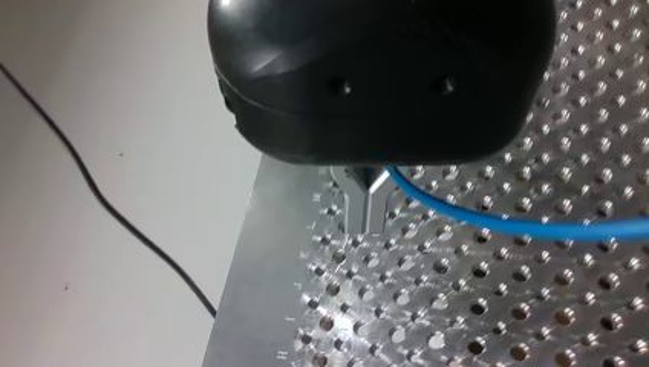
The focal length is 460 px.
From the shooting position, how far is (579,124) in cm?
27.3

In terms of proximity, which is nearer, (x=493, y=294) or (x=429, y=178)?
(x=493, y=294)

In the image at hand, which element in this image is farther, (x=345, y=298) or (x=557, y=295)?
(x=345, y=298)

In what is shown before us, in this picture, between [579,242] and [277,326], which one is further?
[277,326]

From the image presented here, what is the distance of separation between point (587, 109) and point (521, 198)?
0.07 m

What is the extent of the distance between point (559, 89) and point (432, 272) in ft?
0.46

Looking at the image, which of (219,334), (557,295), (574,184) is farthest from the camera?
(219,334)

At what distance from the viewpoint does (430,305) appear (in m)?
0.25

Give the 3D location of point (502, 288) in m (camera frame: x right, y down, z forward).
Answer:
(0.092, 0.050, 0.246)

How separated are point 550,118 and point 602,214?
65 mm

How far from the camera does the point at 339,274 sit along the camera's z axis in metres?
0.28

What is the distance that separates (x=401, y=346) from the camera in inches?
9.82

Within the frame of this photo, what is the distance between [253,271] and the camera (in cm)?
29.7

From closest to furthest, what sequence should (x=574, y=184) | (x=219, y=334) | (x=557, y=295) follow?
(x=557, y=295), (x=574, y=184), (x=219, y=334)

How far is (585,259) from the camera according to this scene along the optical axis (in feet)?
0.79

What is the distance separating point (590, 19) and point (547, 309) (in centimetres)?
19.4

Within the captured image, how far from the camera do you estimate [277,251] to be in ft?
0.98

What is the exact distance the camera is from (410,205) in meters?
0.29

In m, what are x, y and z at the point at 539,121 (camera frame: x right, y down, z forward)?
(0.127, -0.044, 0.281)

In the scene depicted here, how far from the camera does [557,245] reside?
9.83 inches

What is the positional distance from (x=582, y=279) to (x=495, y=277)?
42mm

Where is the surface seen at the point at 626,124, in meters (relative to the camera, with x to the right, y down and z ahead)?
(0.169, -0.039, 0.264)

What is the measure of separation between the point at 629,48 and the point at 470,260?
6.57 inches
